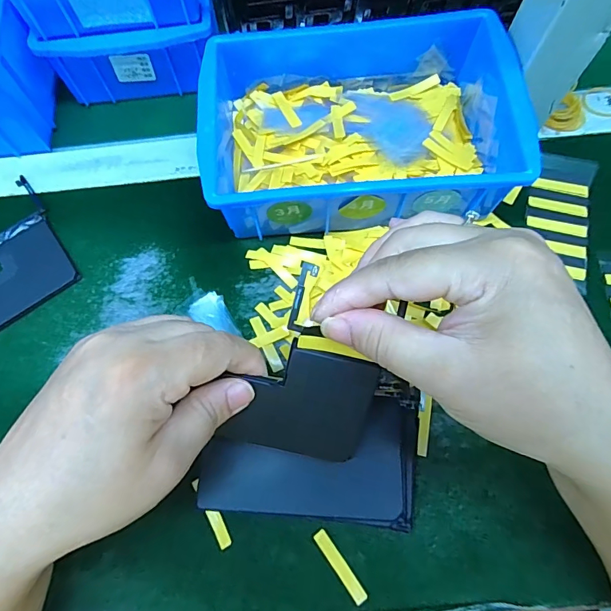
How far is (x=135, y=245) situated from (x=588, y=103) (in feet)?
1.217

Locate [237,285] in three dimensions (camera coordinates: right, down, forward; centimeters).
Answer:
(-4.8, -1.5, 29.3)

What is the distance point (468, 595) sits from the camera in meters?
0.234

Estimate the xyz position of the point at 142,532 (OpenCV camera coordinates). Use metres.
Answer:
(-0.094, 0.130, 0.242)

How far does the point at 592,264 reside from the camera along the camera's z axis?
0.968ft

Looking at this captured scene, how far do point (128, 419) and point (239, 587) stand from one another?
0.476 feet

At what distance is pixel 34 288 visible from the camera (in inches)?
11.37

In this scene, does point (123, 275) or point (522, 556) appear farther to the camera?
point (123, 275)

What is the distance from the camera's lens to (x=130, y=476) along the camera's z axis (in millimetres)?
148

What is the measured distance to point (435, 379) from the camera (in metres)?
0.147

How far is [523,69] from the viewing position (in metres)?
0.266

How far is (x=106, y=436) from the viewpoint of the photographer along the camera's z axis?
0.145 m

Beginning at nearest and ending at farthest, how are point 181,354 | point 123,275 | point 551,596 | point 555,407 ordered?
point 555,407
point 181,354
point 551,596
point 123,275

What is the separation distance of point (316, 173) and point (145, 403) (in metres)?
0.200

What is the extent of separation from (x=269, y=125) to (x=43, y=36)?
172 mm

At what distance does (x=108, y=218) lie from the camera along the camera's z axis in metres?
0.312

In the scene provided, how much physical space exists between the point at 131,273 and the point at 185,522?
0.544 feet

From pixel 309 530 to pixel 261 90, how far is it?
1.004 ft

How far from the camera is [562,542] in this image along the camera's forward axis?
0.239 metres

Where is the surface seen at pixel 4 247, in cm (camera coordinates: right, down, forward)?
(-22.2, -4.3, 29.8)

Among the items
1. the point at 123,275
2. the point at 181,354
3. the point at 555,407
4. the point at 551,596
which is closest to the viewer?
the point at 555,407

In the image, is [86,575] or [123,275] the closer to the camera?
[86,575]

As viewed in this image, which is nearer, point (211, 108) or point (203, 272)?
point (211, 108)
